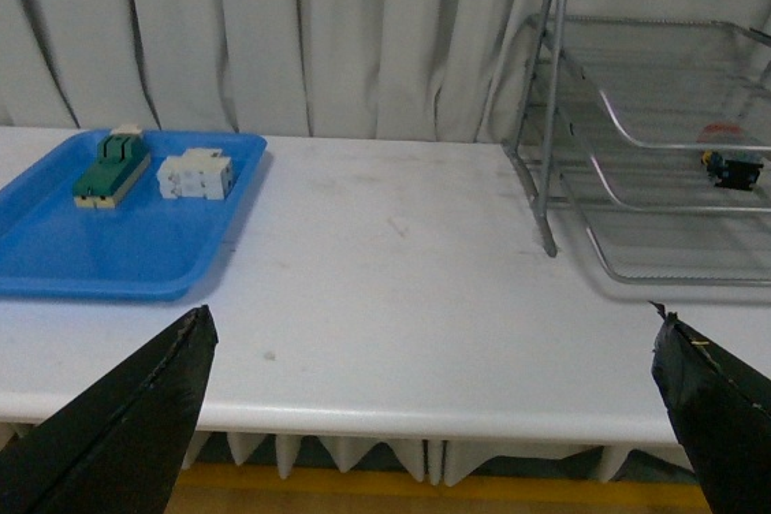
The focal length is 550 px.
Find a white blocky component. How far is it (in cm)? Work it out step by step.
Pixel: (201, 172)
Edges: (157, 173), (231, 173)
Span in the image = 231 - 157 = 74 px
Real span ≈ 8.3 cm
Distance from the camera = focal length · real span / span in the image = 550 · 8.3 / 74 = 61.7 cm
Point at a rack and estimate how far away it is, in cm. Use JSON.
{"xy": [717, 81], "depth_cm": 67.8}
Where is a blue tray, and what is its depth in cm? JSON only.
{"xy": [33, 245], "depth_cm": 55.7}
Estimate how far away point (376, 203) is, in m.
0.650
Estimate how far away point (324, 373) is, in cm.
42.3
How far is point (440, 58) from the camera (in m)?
0.734
